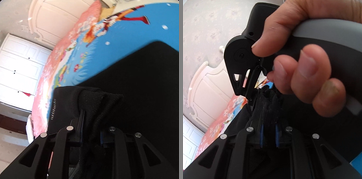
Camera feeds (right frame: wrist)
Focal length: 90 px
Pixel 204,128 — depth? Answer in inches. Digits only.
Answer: 52.9
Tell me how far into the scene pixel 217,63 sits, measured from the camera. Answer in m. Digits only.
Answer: 0.828
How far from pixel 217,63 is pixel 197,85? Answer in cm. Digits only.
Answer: 47.1
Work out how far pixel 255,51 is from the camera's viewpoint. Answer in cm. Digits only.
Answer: 6.6
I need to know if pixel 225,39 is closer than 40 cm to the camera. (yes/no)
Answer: No.
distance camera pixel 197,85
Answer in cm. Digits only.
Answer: 86.1
